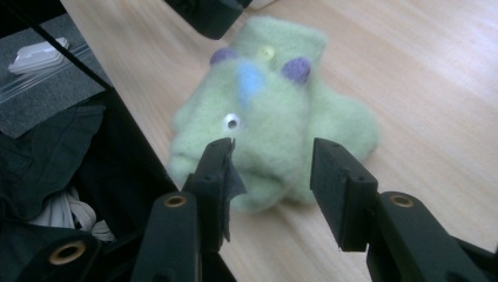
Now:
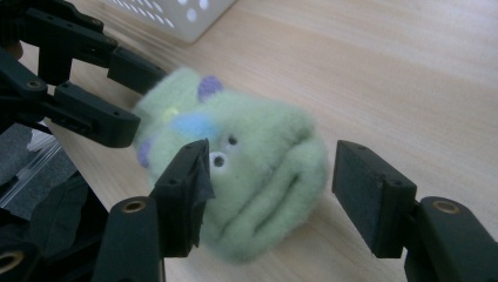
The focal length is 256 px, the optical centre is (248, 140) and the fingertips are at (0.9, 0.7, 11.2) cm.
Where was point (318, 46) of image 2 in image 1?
[379, 48]
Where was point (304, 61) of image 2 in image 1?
[364, 58]
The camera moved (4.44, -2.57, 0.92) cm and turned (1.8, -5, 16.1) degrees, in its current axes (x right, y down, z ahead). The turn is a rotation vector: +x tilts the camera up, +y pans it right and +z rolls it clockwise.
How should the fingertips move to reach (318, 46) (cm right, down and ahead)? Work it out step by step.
Same point in image 1: (379, 48)
Lens distortion: small
With the camera's turn undone = (379, 48) rotated by (-1.8, 5, -16.1) degrees = (375, 16)
Parallax in x = 375 - 318 = 57 px
Pixels from centre = 375 - 248 = 127 px
Depth = (focal length × move right - pixels from centre × move ahead) / parallax = (256 × 4.44 - 127 × 0.92) / 57 = (1136.64 - 116.84) / 57 = 1019.8 / 57 = 17.9 cm
Right of the camera = (x - centre x) × depth / focal length = (318 - 248) × 17.9 / 256 = 4.9 cm
Down from the camera = (y - centre y) × depth / focal length = (46 - 140) × 17.9 / 256 = -6.6 cm
Offset = (right, down, depth) - fingertips = (4.9, -6.6, 17.9) - (0.9, 0.7, 11.2) = (4.0, -7.3, 6.7) cm
Would the fingertips close on that exact spot? no
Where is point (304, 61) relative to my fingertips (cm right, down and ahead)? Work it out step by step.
Same point in image 1: (364, 58)
Lens distortion: small
With the camera's turn undone = (364, 58) rotated by (-1.8, 5, -16.1) degrees = (363, 31)
Parallax in x = 363 - 304 = 59 px
Pixels from centre = 363 - 248 = 115 px
Depth = (focal length × move right - pixels from centre × move ahead) / parallax = (256 × 4.44 - 115 × 0.92) / 59 = (1136.64 - 105.8) / 59 = 1030.84 / 59 = 17.5 cm
Right of the camera = (x - centre x) × depth / focal length = (304 - 248) × 17.5 / 256 = 3.8 cm
Down from the camera = (y - centre y) × depth / focal length = (61 - 140) × 17.5 / 256 = -5.4 cm
Offset = (right, down, depth) - fingertips = (3.8, -5.4, 17.5) - (0.9, 0.7, 11.2) = (2.9, -6.1, 6.3) cm
Would the fingertips close on that exact spot? no
